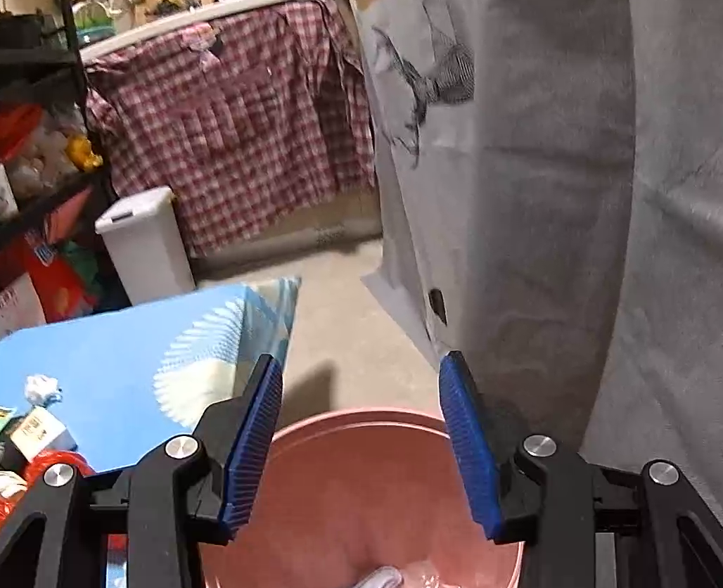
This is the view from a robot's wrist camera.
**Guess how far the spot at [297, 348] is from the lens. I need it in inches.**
Somewhere near 38.1 inches.

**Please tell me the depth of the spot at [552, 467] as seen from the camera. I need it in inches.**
It's roughly 2.8 inches from the lens.

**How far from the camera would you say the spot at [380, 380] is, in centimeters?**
It's 82.3 centimeters away.

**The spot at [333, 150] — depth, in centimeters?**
About 117.4 centimeters from the camera.

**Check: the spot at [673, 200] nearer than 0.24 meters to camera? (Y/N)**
Y

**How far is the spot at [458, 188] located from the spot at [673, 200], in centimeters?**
The distance is about 28.9 centimeters.

